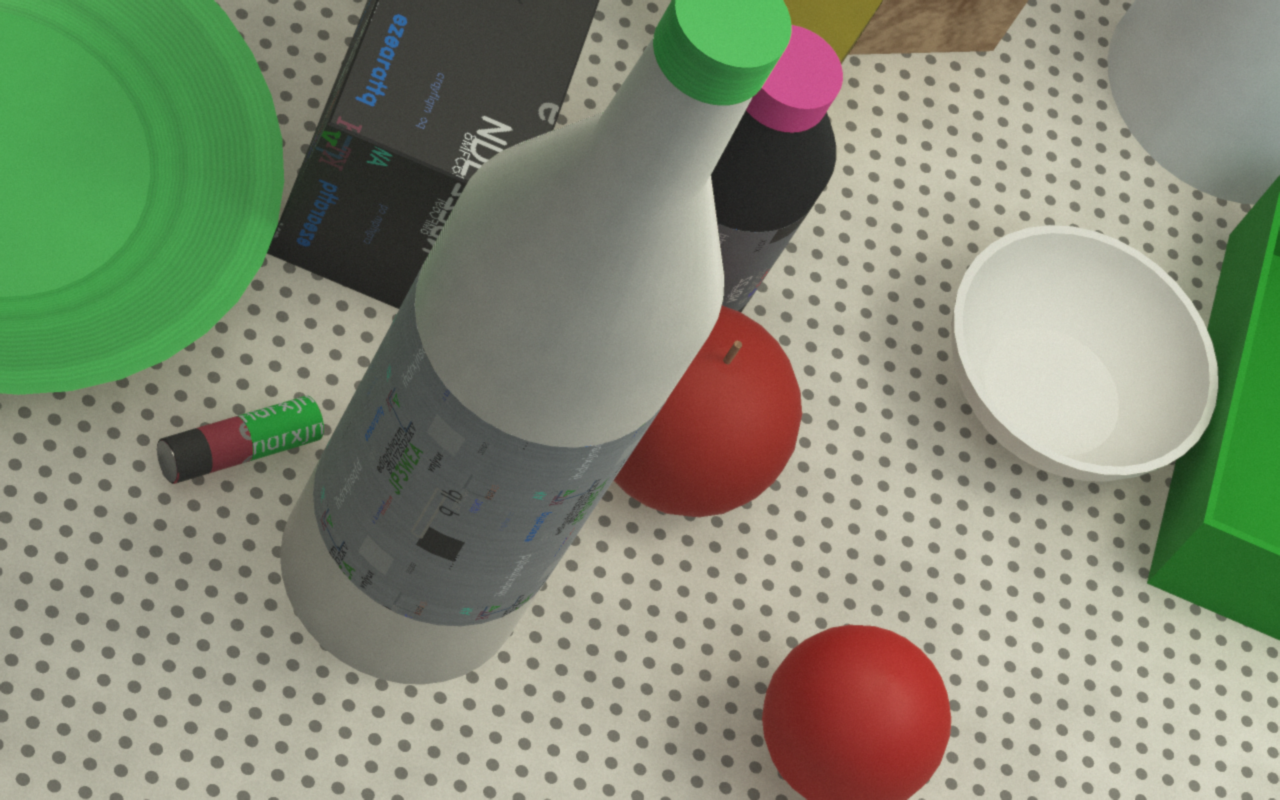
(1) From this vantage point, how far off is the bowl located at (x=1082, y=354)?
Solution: 4.5 feet
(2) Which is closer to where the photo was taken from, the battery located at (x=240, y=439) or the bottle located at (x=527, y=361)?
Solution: the bottle
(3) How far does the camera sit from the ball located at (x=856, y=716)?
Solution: 4.0 feet
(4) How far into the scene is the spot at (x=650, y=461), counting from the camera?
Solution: 4.1 feet
